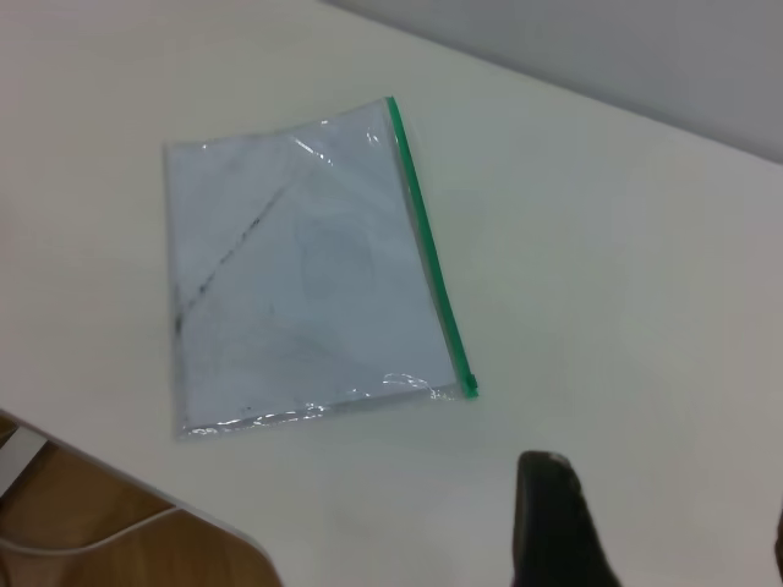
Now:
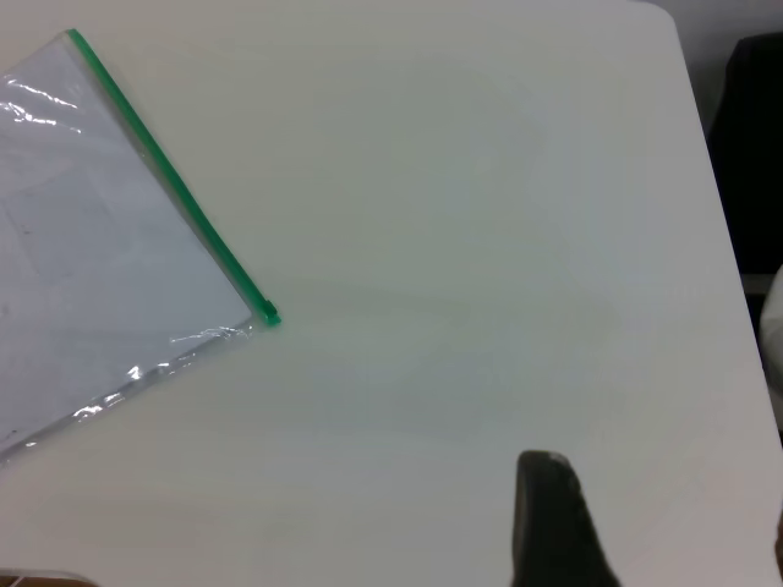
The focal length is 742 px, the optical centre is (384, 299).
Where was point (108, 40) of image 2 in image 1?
[414, 114]
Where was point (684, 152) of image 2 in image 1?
out of view
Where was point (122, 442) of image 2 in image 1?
[325, 448]
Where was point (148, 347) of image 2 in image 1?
[366, 377]
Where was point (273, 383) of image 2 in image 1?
[456, 447]
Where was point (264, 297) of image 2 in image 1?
[470, 371]
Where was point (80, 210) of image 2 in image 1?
[350, 249]
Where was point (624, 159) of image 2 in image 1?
out of view
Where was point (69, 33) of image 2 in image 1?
[387, 100]
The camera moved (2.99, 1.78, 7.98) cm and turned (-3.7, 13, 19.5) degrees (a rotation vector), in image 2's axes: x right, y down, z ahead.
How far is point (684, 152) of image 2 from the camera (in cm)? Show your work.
Same point in image 1: out of view, so can't triangulate
Estimated depth: about 63.6 cm
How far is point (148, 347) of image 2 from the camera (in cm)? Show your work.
Same point in image 1: (366, 377)
Lens distortion: small
With the camera's turn undone = (366, 377) rotated by (3.7, -13, -19.5) degrees = (217, 362)
Shift in x = 217 - 148 = 69 px
Pixels from centre = 217 - 384 = -167 px
Depth = (focal length * move right - pixels from centre * move ahead) / shift = (742 * 2.99 - (-167) * 7.98) / 69 = (2218.58 - (-1332.66)) / 69 = 3551.24 / 69 = 51.5 cm
